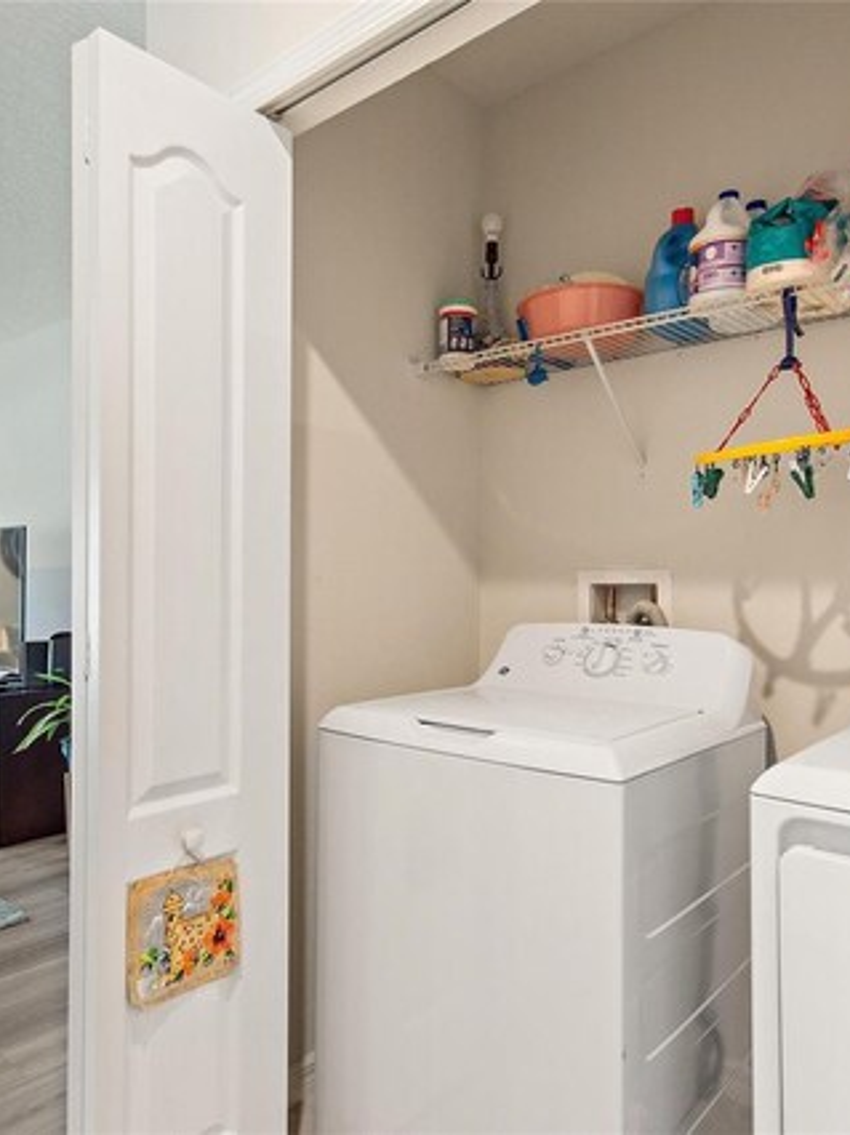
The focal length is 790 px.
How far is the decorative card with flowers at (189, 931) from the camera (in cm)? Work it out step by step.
Edges: (231, 854), (132, 1007)
True size ≈ 28.6 cm
Apparent size = √((231 − 132)² + (1007 − 854)²) = 182 px
Depth = focal length × true size / apparent size = 790 × 28.6 / 182 = 124.1 cm
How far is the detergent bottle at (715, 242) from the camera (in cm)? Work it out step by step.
Edges: (722, 190), (715, 306)
True size ≈ 21.6 cm
Apparent size = √((722 − 715)² + (306 − 190)²) = 116 px
Depth = focal length × true size / apparent size = 790 × 21.6 / 116 = 147.1 cm
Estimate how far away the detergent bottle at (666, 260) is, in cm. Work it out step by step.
Edges: (675, 208), (664, 313)
True size ≈ 21.9 cm
Apparent size = √((675 − 664)² + (313 − 208)²) = 106 px
Depth = focal length × true size / apparent size = 790 × 21.9 / 106 = 163.2 cm
